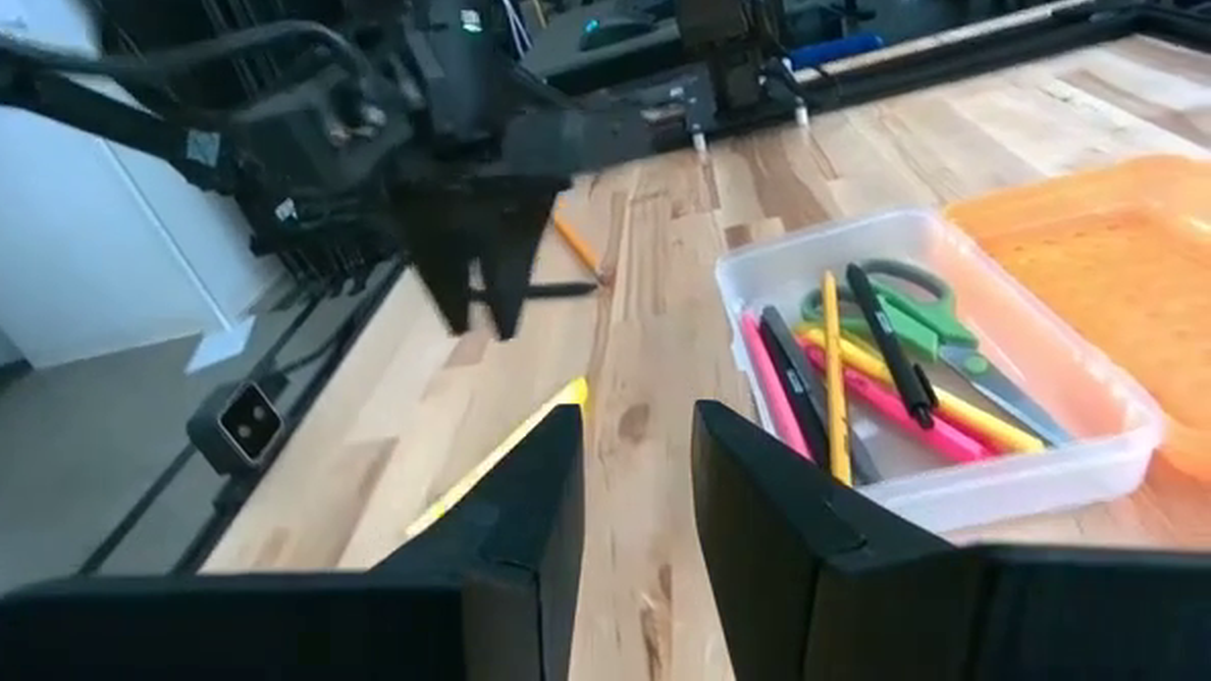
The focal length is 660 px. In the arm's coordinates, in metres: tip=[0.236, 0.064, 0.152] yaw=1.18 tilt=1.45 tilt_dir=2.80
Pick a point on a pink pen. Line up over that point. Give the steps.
Pink pen: pixel (946, 437)
Going straight down, the gripper lands: below the picture
Gap right in the picture ~ 0.105 m
Gap up in the picture ~ 0.133 m
Picture right, in the arm's axes = (cos(yaw), sin(yaw)) = (cos(1.18), sin(1.18)) = (0.381, 0.925)
Picture up, in the arm's axes = (-sin(yaw), cos(yaw)) = (-0.925, 0.381)
Move = gap right * picture right + gap up * picture up = 0.105 * (0.381, 0.925) + 0.133 * (-0.925, 0.381) = (-0.083, 0.148) m
New position = tip + move = (0.236, 0.064) + (-0.083, 0.148) = (0.153, 0.212) m
Distance to move = sqrt((-0.083)**2 + 0.148**2) = 0.170 m
Lined up already (within 0.02 m)? 0.170 >= 0.02, so no
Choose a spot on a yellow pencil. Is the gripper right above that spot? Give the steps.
Yellow pencil: pixel (836, 429)
Going straight down, the gripper lands: below the picture
Gap right in the picture ~ 0.064 m
Gap up in the picture ~ 0.151 m
Picture right, in the arm's axes = (cos(yaw), sin(yaw)) = (cos(1.18), sin(1.18)) = (0.381, 0.925)
Picture up, in the arm's axes = (-sin(yaw), cos(yaw)) = (-0.925, 0.381)
Move = gap right * picture right + gap up * picture up = 0.064 * (0.381, 0.925) + 0.151 * (-0.925, 0.381) = (-0.115, 0.117) m
New position = tip + move = (0.236, 0.064) + (-0.115, 0.117) = (0.121, 0.181) m
Distance to move = sqrt((-0.115)**2 + 0.117**2) = 0.164 m
Lined up (within 0.02 m)? 0.164 >= 0.02, so no
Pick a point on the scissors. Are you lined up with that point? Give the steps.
Scissors: pixel (932, 331)
Going straight down, the gripper lands: below the picture
Gap right in the picture ~ 0.133 m
Gap up in the picture ~ 0.210 m
Picture right, in the arm's axes = (cos(yaw), sin(yaw)) = (cos(1.18), sin(1.18)) = (0.381, 0.925)
Picture up, in the arm's axes = (-sin(yaw), cos(yaw)) = (-0.925, 0.381)
Move = gap right * picture right + gap up * picture up = 0.133 * (0.381, 0.925) + 0.210 * (-0.925, 0.381) = (-0.144, 0.203) m
New position = tip + move = (0.236, 0.064) + (-0.144, 0.203) = (0.092, 0.267) m
Distance to move = sqrt((-0.144)**2 + 0.203**2) = 0.249 m
Lined up (within 0.02 m)? 0.249 >= 0.02, so no
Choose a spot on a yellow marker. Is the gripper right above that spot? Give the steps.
Yellow marker: pixel (580, 386)
Going straight down, the gripper lands: below the picture
Gap right in the picture ~ -0.058 m
Gap up in the picture ~ 0.246 m
Picture right, in the arm's axes = (cos(yaw), sin(yaw)) = (cos(1.18), sin(1.18)) = (0.381, 0.925)
Picture up, in the arm's axes = (-sin(yaw), cos(yaw)) = (-0.925, 0.381)
Move = gap right * picture right + gap up * picture up = -0.058 * (0.381, 0.925) + 0.246 * (-0.925, 0.381) = (-0.250, 0.040) m
New position = tip + move = (0.236, 0.064) + (-0.250, 0.040) = (-0.014, 0.104) m
Distance to move = sqrt((-0.250)**2 + 0.040**2) = 0.253 m
Lined up (within 0.02 m)? 0.253 >= 0.02, so no
